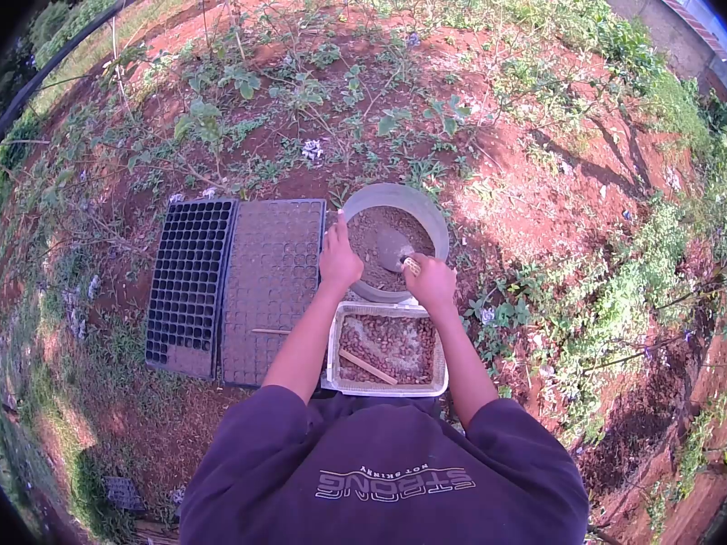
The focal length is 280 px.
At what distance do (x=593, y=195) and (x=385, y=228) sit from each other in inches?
91.51

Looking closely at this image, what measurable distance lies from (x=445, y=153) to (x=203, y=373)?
5.834 ft

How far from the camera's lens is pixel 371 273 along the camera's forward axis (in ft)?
2.113

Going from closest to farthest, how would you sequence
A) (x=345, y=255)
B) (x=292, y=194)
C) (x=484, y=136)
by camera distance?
(x=345, y=255)
(x=292, y=194)
(x=484, y=136)

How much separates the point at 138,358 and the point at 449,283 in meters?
1.986

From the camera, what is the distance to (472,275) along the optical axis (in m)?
1.534

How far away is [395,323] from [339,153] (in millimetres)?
1406

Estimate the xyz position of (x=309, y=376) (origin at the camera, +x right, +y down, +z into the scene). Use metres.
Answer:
(-0.081, 0.152, 0.386)

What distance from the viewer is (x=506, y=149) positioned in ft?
5.590

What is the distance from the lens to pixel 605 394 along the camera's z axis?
3.947 ft

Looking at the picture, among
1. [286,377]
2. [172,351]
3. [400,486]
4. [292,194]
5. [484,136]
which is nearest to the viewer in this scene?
[400,486]

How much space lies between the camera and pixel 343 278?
0.516 m

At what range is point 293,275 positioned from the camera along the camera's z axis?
0.714 metres

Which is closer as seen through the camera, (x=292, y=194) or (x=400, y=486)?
(x=400, y=486)

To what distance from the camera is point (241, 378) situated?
0.642m

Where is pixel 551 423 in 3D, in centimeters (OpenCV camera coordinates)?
(108.3, 87.9, 117.1)

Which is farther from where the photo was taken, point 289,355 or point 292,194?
point 292,194

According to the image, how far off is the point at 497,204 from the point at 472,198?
20.5 cm

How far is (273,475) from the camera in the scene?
0.664 feet

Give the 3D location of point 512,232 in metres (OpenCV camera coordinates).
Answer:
(0.972, -0.262, 1.626)

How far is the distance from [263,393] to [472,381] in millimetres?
314

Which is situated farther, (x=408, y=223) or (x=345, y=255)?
(x=408, y=223)

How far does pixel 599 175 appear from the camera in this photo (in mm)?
1842
